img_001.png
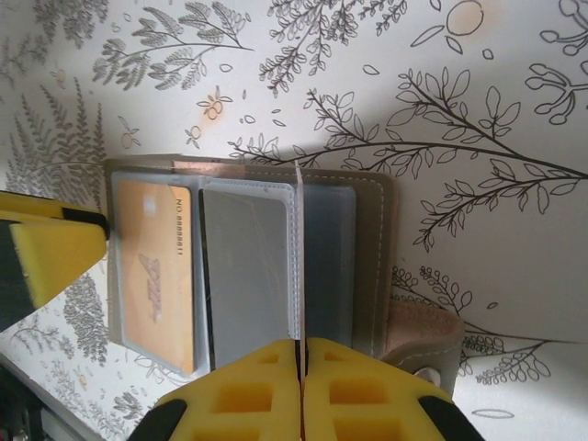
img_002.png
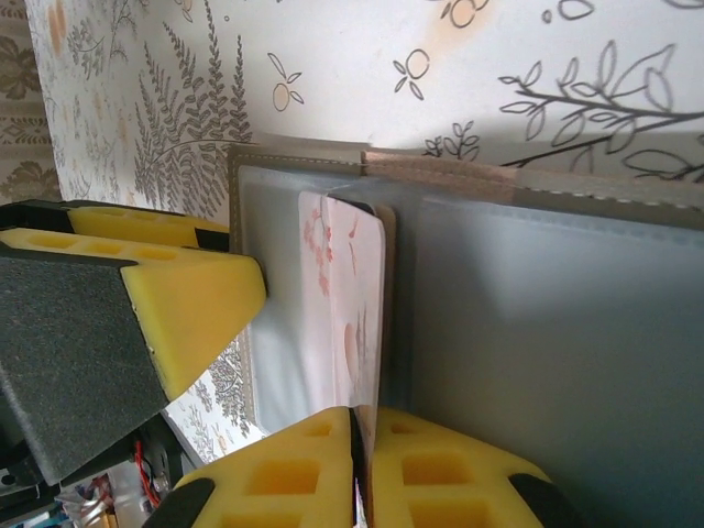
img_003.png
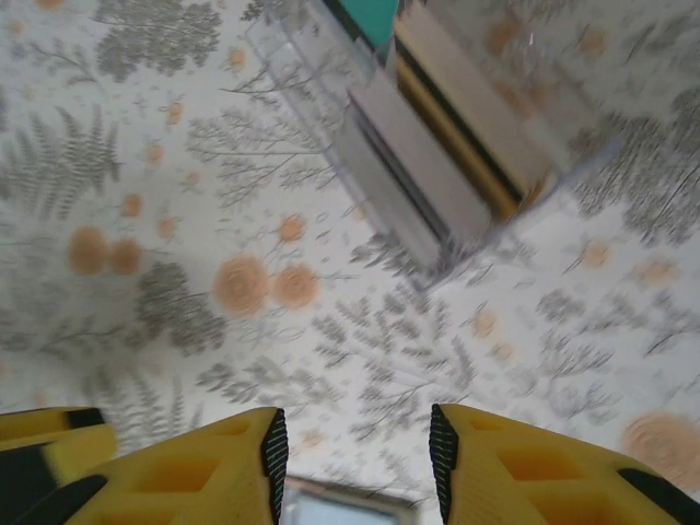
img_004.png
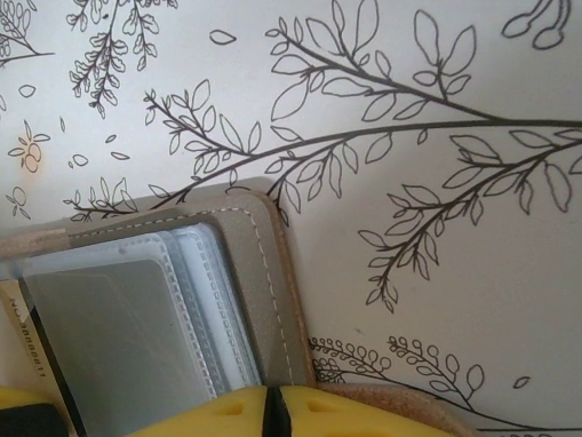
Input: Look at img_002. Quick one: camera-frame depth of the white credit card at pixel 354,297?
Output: roughly 8.4 cm
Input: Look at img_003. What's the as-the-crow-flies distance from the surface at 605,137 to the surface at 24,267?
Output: roughly 44.6 cm
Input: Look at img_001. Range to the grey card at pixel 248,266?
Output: roughly 12.9 cm
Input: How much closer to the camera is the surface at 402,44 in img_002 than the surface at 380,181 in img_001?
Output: 2.2 cm
